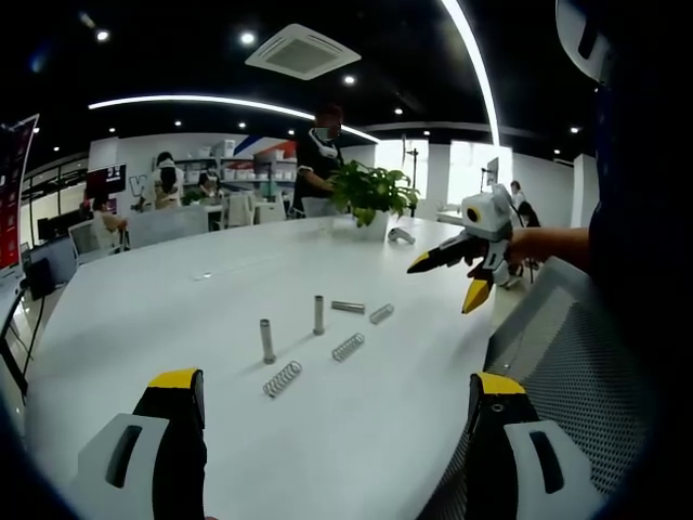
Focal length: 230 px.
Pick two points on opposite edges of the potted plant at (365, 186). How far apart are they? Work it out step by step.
Actual size ≈ 27.7 cm
Edges: (344, 165), (392, 213)
Size in pixels = √((392 - 344)² + (213 - 165)²) = 68 px
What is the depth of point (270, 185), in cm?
394.0
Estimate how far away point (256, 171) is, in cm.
398.8
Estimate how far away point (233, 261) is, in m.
0.610
